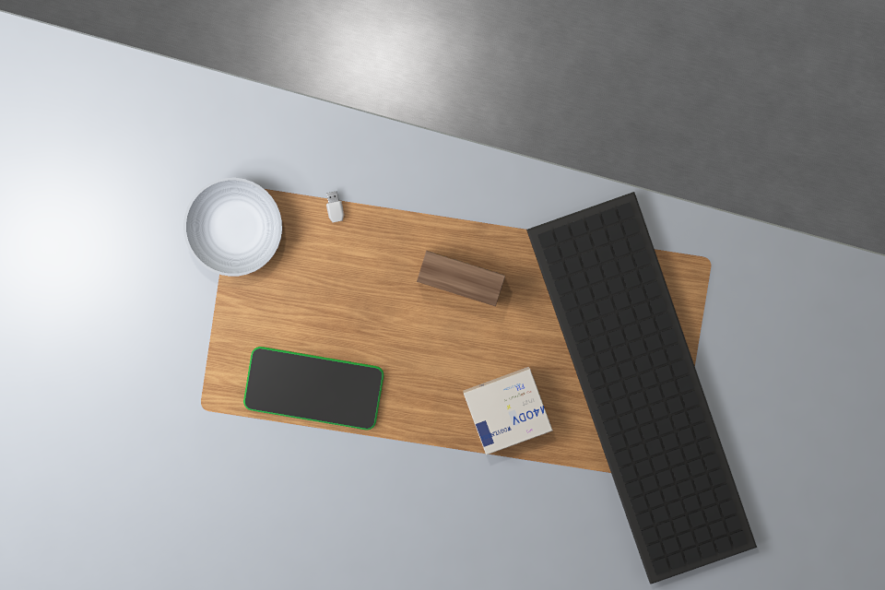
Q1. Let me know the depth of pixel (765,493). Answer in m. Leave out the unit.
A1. 1.54

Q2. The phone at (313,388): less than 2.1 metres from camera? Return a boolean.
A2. True

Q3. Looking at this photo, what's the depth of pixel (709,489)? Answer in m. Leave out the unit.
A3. 1.53

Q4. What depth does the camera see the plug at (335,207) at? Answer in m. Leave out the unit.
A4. 1.52

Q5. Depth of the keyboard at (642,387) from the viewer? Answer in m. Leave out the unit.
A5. 1.52

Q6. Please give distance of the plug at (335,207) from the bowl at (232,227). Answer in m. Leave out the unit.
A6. 0.12

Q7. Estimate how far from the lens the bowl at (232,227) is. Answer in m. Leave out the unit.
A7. 1.52

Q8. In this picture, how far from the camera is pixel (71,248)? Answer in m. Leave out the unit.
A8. 1.53

